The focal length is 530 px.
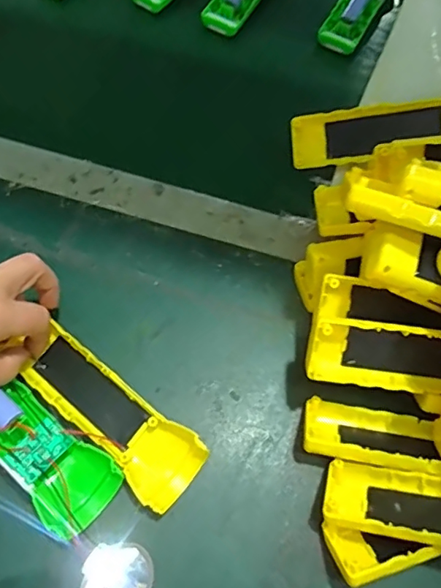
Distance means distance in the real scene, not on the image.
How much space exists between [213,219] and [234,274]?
53mm

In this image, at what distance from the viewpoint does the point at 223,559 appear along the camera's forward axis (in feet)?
1.134

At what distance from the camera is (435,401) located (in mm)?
365

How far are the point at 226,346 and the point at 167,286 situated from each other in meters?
0.069

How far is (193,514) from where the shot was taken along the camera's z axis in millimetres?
354

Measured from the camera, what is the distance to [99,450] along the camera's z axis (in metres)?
0.345

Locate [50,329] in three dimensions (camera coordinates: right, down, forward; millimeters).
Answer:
(-119, 25, 369)

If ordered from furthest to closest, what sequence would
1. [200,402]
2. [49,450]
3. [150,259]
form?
[150,259] → [200,402] → [49,450]

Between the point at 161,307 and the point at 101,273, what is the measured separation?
56mm

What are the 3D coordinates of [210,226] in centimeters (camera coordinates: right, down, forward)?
(-0.8, -5.7, 44.2)

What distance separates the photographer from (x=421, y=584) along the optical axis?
342mm

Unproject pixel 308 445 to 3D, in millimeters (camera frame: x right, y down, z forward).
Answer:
(57, 99, 349)

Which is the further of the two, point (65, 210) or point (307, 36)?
point (307, 36)

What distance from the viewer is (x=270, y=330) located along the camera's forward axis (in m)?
0.407

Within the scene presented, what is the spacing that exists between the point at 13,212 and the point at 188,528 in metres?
0.282

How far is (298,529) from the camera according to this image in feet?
1.165

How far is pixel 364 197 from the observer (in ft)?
0.978

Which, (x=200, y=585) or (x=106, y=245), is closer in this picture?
(x=200, y=585)

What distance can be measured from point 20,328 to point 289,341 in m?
0.194

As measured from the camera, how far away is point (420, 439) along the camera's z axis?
14.55 inches

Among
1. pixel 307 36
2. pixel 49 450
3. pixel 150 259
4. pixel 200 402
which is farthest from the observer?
pixel 307 36

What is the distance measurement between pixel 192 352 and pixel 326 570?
0.168 metres

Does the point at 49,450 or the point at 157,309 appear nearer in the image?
the point at 49,450
